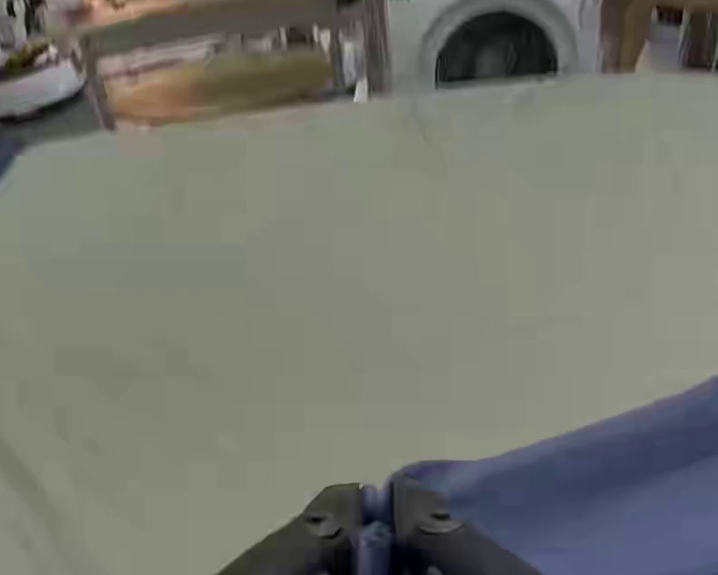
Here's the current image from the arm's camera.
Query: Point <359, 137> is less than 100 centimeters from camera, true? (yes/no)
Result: yes
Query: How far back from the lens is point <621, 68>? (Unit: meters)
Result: 1.265 meters
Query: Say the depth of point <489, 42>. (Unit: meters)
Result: 1.209 meters
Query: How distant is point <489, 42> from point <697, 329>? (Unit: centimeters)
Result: 107.6 centimeters
